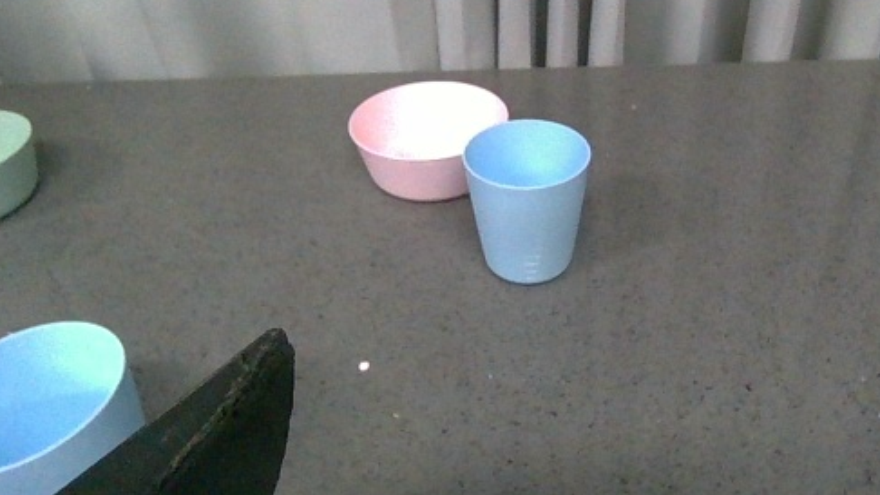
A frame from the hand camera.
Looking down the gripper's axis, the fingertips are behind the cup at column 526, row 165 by 13.2 inches.
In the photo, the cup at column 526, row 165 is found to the left of the gripper.
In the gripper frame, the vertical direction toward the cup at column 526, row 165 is down.
